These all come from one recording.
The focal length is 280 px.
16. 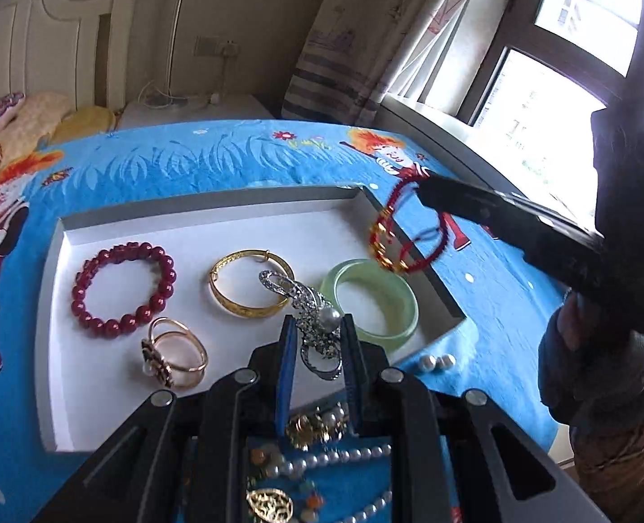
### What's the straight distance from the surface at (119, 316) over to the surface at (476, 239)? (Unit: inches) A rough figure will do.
About 16 inches.

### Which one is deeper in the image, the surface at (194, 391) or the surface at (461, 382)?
The surface at (461, 382).

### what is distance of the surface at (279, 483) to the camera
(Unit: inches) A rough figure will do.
About 4 inches.

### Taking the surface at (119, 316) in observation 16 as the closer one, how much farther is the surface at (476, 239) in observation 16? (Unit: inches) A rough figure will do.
About 8 inches.

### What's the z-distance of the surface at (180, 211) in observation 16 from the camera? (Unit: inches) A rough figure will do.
About 8 inches.

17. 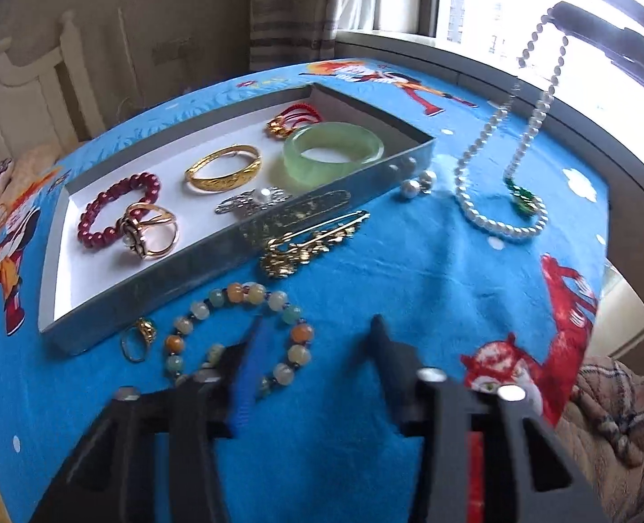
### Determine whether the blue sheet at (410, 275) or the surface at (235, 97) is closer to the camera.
The blue sheet at (410, 275).

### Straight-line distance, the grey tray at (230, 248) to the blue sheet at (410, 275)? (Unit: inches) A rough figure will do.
About 4 inches.

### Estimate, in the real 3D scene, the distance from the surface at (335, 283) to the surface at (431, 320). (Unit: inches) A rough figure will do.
About 2 inches.

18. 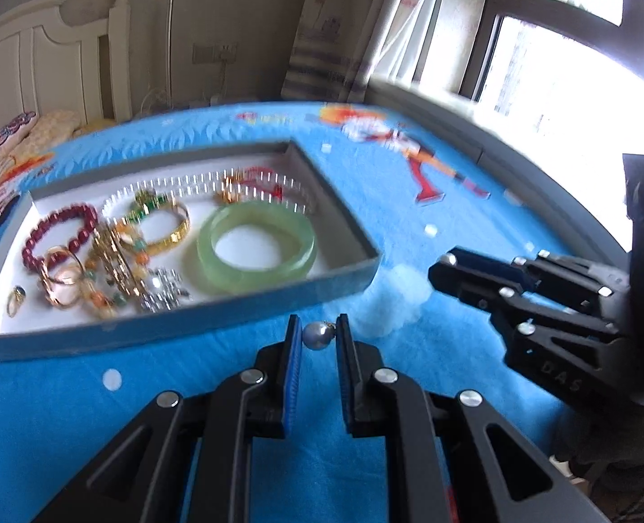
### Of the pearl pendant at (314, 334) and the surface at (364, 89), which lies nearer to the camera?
The pearl pendant at (314, 334).

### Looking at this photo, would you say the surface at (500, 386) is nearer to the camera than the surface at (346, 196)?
Yes.

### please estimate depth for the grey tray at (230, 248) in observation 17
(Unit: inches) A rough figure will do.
About 5 inches.

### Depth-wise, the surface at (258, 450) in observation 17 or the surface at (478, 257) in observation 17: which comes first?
The surface at (258, 450) in observation 17.

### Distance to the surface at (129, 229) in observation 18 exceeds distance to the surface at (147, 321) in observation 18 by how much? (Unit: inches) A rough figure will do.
About 2 inches.

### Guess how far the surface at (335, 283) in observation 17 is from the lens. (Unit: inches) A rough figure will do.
About 6 inches.

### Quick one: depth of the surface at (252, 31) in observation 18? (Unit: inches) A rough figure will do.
About 30 inches.

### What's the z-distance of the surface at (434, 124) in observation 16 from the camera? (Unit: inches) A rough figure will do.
About 22 inches.

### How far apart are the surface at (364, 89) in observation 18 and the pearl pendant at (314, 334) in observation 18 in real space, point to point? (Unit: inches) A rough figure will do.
About 27 inches.

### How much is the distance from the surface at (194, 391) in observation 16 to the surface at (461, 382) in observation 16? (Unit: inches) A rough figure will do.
About 8 inches.

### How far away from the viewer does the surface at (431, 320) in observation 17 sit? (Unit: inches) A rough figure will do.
About 5 inches.

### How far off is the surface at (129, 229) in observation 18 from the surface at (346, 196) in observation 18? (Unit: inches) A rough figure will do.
About 7 inches.

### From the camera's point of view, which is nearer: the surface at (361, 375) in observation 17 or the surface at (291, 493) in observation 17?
The surface at (291, 493) in observation 17.

